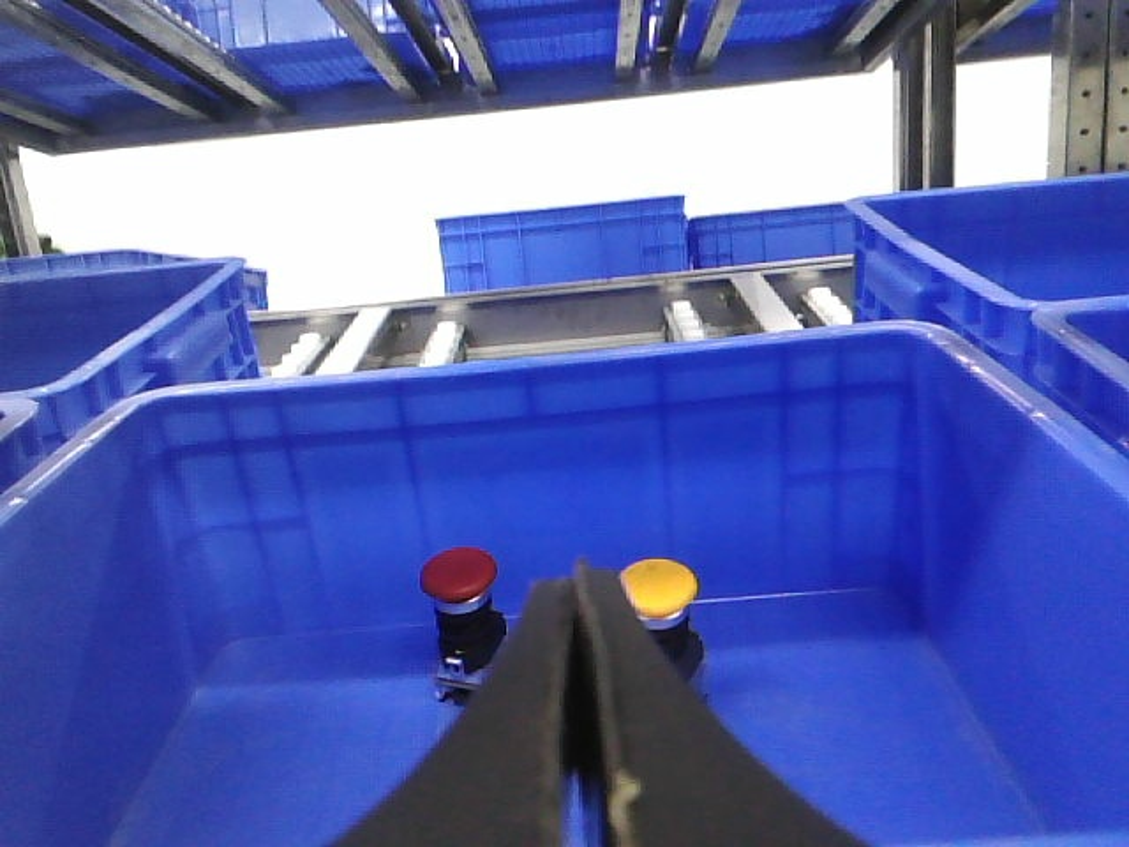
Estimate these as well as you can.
point-to-point distance the yellow-orange button at column 657, row 588–the deep blue crate at column 829, row 459: 14 centimeters
the dark red button at column 461, row 576 - width: 4 centimeters
